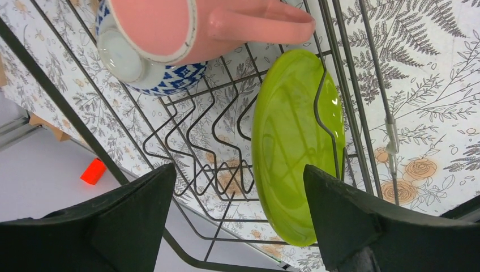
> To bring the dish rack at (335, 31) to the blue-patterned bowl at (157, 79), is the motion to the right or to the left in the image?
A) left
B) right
A) left
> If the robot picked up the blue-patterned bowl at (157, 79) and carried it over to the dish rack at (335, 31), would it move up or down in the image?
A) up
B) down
A) up
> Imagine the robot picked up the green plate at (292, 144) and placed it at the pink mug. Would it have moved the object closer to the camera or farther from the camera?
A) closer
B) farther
A) closer
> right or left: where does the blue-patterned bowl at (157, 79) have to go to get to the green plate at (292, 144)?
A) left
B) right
B) right
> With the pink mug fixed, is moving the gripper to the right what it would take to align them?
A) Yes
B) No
B) No
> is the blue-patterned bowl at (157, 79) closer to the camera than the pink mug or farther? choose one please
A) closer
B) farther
B) farther
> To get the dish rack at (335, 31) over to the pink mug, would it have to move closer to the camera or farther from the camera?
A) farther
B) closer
B) closer
